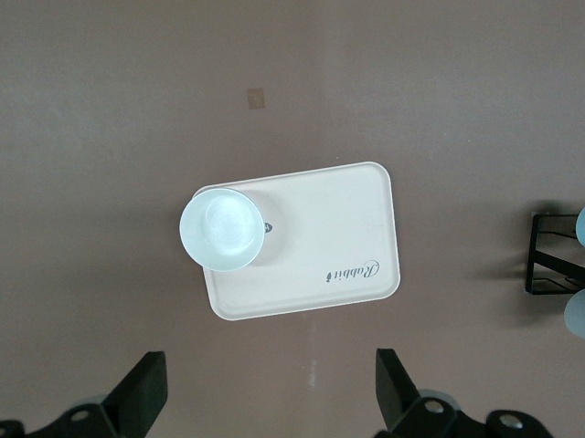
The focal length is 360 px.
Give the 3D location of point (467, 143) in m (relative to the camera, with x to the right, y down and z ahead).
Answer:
(0.262, -0.121, 0.536)

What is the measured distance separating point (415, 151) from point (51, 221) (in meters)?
0.577

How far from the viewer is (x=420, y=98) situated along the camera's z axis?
524mm

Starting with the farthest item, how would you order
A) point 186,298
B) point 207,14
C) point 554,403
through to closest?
point 554,403 → point 186,298 → point 207,14

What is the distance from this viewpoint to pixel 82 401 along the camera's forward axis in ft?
1.995

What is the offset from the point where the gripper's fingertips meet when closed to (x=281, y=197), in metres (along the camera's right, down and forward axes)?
(-0.012, -0.101, 0.383)

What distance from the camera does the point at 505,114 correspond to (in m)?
0.529

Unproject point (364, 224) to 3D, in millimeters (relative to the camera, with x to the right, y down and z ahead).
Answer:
(108, 2, 554)

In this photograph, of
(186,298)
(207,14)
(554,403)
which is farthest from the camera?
(554,403)

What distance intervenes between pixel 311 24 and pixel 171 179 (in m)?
0.308

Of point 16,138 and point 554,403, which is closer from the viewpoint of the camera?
point 16,138

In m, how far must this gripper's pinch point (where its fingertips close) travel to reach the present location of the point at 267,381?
0.489

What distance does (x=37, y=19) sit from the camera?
50.2cm

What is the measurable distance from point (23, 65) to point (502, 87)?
2.311ft

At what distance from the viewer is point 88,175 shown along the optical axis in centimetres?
54.1

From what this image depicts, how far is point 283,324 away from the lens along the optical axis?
0.586 m

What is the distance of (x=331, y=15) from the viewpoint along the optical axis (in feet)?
1.650

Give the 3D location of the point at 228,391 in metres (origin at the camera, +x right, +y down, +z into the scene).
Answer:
(-0.116, 0.292, 0.607)

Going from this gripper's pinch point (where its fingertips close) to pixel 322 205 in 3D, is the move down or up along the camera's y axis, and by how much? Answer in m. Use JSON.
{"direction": "up", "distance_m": 0.089}

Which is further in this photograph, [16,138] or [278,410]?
[278,410]

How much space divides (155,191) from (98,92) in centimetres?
16.5

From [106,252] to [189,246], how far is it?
160 millimetres

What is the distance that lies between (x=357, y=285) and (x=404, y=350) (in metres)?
0.145

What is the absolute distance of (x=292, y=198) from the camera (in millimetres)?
547

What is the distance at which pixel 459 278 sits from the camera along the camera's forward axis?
57.4cm

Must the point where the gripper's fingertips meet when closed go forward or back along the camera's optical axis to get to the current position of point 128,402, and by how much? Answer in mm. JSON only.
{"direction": "back", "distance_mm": 48}
